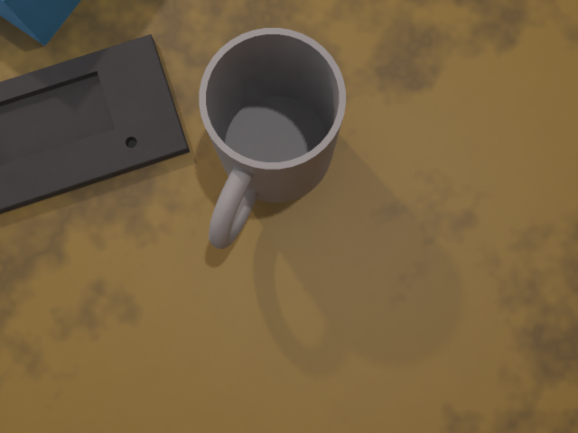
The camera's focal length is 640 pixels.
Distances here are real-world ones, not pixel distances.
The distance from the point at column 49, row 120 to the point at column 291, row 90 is 0.141 meters.
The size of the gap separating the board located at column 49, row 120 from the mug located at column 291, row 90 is 0.018 meters.
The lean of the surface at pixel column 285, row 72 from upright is 0°.
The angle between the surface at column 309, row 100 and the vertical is 0°.
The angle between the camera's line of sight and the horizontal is 82°.
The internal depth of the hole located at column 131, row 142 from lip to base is 0.006 meters.
